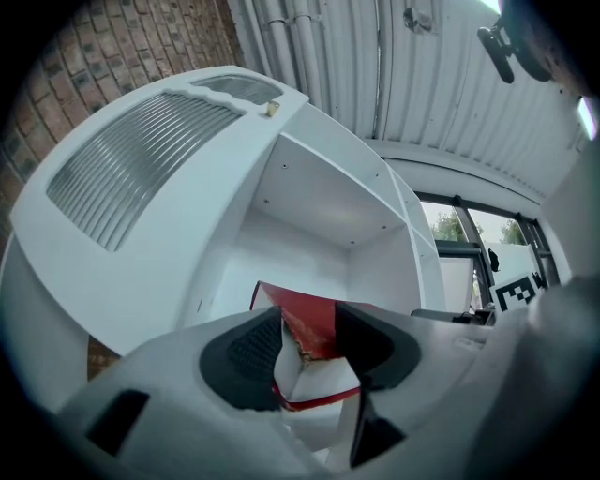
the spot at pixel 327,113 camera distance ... 1.09 m.
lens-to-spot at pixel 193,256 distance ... 0.08 m.
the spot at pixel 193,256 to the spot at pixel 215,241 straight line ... 0.03 m.
